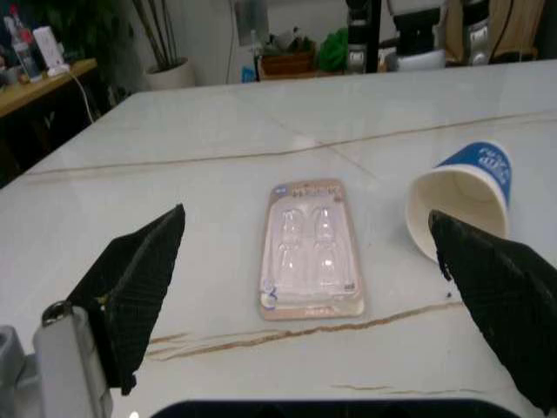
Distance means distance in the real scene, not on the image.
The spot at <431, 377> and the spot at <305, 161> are 304 mm apart.
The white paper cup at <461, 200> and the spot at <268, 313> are 209 mm apart.
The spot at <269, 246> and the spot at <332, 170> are 159 mm apart.
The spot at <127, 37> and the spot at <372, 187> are 2984 mm apart.
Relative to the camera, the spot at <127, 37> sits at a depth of 2652 mm.
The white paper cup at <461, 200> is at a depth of 274 mm.
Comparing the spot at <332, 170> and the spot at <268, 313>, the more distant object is the spot at <332, 170>.
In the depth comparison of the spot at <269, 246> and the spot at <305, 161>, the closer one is the spot at <269, 246>.
